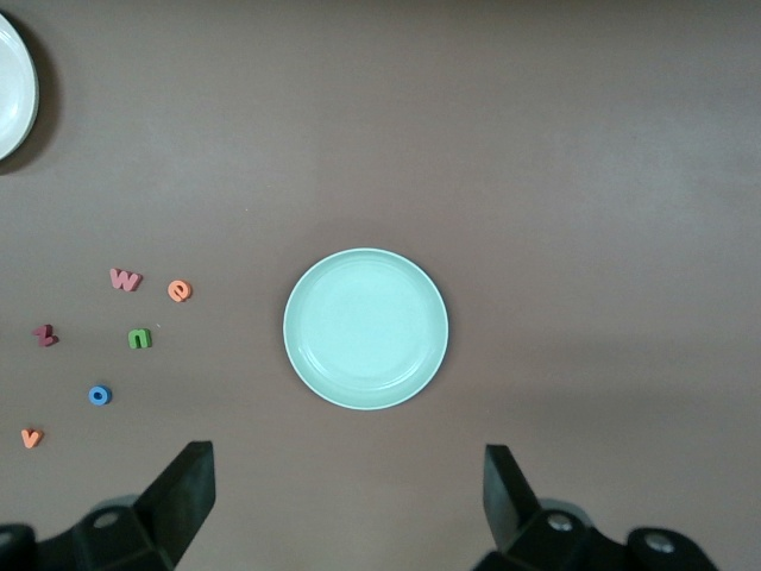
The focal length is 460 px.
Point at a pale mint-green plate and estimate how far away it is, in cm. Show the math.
Pixel: (365, 326)
Opposite edges: (283, 329), (447, 329)
Size in the image = 447 - 283 = 164 px
Actual size ≈ 19.8 cm
Distance = focal length * actual size / size in the image = 460 * 19.8 / 164 = 55.5 cm
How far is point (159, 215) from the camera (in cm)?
57.0
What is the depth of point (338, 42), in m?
0.536
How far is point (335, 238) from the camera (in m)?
0.564
